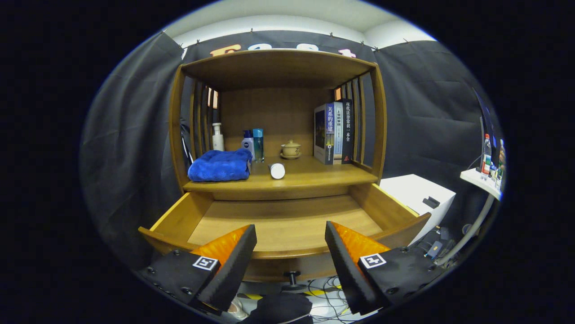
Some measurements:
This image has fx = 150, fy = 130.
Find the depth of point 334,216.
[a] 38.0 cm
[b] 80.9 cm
[a] 38.0 cm
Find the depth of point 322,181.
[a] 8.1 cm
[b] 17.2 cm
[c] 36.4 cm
[c] 36.4 cm
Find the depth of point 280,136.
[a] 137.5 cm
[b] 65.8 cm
[b] 65.8 cm
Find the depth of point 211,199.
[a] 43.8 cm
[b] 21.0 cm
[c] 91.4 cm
[a] 43.8 cm
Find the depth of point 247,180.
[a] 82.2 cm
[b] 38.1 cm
[b] 38.1 cm
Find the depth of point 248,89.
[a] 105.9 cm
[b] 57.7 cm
[b] 57.7 cm
